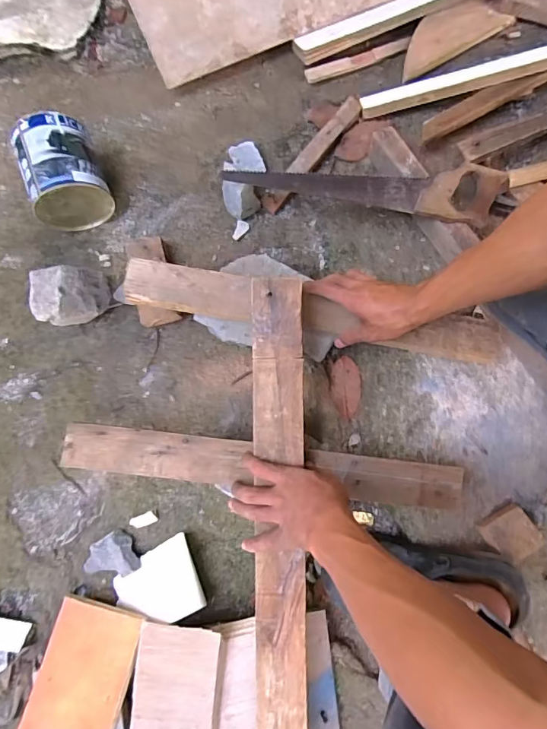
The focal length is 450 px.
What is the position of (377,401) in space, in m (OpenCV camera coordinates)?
(0.166, 0.059, 0.682)

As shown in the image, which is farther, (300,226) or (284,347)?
(300,226)

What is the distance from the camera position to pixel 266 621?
52.3cm

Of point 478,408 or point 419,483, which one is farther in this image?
point 478,408

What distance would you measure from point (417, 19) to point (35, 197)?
2.297 ft

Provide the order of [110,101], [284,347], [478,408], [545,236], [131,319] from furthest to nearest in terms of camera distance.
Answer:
[110,101] → [131,319] → [478,408] → [284,347] → [545,236]

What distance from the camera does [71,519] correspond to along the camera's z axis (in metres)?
0.685

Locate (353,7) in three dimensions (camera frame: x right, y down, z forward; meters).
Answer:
(0.144, -0.621, 0.777)

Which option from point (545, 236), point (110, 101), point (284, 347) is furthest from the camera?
point (110, 101)

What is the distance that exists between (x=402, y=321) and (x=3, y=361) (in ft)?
1.976

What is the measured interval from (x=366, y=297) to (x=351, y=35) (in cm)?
53.3

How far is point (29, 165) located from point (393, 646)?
0.736 metres

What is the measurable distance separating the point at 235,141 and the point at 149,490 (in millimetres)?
590

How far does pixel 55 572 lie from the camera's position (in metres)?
0.667

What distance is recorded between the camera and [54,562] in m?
0.671

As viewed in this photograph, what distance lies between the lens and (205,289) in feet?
1.990

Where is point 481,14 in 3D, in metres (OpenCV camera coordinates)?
(0.377, -0.625, 0.773)

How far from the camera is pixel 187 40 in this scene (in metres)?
0.746

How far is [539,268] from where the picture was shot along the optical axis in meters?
0.365

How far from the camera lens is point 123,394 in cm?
71.3

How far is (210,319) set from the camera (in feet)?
2.121

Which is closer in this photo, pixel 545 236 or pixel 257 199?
pixel 545 236

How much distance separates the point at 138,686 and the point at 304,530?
0.346 m
